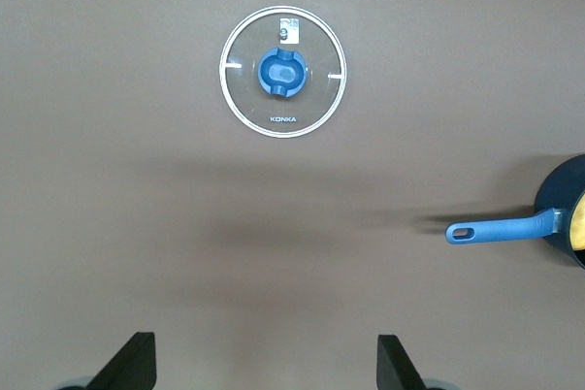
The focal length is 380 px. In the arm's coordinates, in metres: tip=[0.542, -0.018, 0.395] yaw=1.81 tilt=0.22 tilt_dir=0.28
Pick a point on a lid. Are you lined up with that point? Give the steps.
Lid: at (283, 72)
Going straight down, the gripper lands at: (281, 157)
Offset right in the image ≈ 0.007 m
Offset up in the image ≈ 0.117 m
Image right, in the arm's axes = (cos(yaw), sin(yaw)) = (cos(1.81), sin(1.81)) = (-0.237, 0.972)
Image up, in the arm's axes = (-sin(yaw), cos(yaw)) = (-0.972, -0.237)
Move = offset right × image right + offset up × image up = 0.007 × (-0.237, 0.972) + 0.117 × (-0.972, -0.237) = (-0.115, -0.021) m
New position = tip + move = (0.542, -0.018) + (-0.115, -0.021) = (0.427, -0.039) m
Distance to move = √((-0.115)² + (-0.021)²) = 0.117 m
Lined up (within 0.02 m)? 0.117 ≥ 0.02, so no
